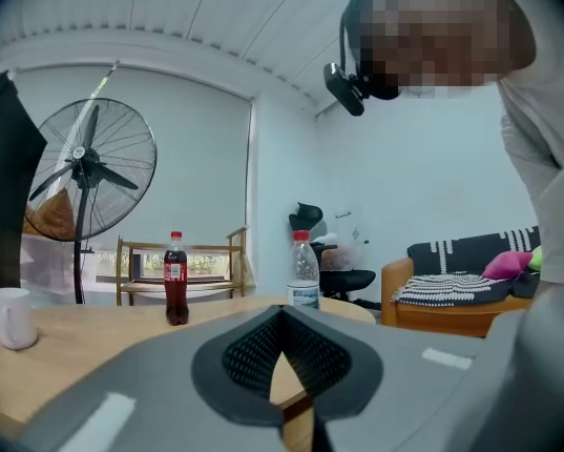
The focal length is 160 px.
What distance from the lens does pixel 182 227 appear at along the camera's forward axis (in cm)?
114.7

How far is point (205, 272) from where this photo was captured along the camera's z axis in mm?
1295

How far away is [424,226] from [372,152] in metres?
0.97

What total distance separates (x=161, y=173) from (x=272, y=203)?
1003 mm

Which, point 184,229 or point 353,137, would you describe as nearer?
point 184,229

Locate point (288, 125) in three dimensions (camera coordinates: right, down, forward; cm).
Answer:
(8.1, -124.0, 176.3)

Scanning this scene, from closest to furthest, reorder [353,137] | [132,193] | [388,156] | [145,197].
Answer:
[132,193]
[145,197]
[388,156]
[353,137]

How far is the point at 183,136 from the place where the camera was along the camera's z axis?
1.22 meters

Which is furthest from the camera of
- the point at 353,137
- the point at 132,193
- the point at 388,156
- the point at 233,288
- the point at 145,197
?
the point at 353,137

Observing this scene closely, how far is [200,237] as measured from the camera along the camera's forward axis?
4.016 ft

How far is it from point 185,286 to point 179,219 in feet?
3.29

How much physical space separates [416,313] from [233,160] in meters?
1.87

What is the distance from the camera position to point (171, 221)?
1.10 meters

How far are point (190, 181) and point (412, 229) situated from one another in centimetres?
203.6

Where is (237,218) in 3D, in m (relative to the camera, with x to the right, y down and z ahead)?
(-0.417, -0.075, 1.459)

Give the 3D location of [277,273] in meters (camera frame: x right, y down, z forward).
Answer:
(-0.036, 0.422, 1.355)

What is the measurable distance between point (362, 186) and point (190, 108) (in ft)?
6.67

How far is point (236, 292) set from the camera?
106.8cm

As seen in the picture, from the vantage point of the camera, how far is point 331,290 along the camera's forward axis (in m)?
1.11

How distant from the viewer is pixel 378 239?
1475 millimetres

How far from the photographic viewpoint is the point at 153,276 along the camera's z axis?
103.1 centimetres

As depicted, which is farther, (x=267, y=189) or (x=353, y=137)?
(x=353, y=137)

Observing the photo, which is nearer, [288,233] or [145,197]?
[145,197]
